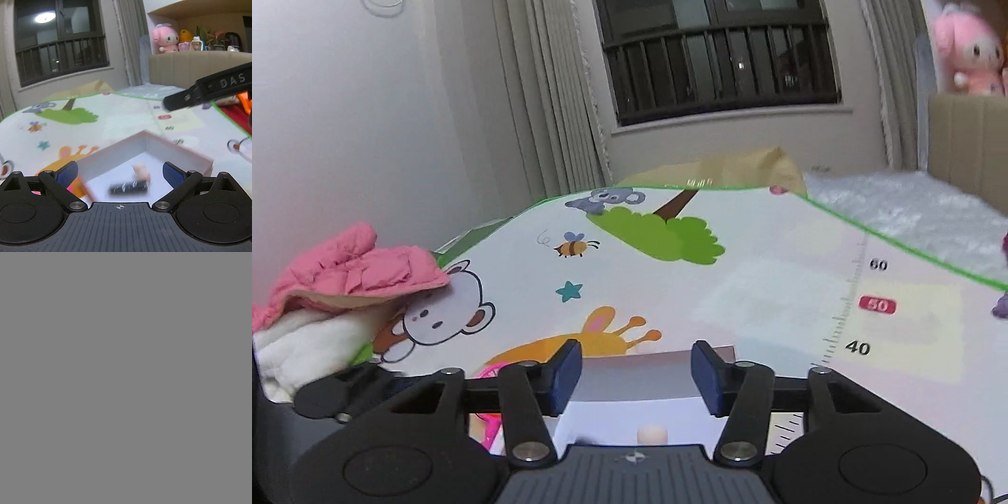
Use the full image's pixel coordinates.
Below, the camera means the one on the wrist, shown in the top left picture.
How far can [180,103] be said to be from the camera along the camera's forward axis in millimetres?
140

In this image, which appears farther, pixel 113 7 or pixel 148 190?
pixel 113 7

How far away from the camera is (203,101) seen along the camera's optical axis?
106 millimetres

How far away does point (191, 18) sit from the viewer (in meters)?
1.312

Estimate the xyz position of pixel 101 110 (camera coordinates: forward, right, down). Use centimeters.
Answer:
(68.4, -11.4, -7.4)

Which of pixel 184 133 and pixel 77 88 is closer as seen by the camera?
pixel 184 133

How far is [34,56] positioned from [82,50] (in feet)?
2.456

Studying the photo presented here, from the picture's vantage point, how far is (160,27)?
1322mm

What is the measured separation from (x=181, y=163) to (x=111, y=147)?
15.8 centimetres

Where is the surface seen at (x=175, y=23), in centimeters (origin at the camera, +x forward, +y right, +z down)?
(149.3, 67.7, -137.2)

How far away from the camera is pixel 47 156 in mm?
397

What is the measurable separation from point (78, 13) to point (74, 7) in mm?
144

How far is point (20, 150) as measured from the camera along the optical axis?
15.00 inches

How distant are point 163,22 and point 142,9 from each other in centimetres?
91.8

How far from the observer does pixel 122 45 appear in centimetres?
211.6

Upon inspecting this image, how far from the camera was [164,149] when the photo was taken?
12.69 inches

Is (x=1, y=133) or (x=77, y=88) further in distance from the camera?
(x=77, y=88)
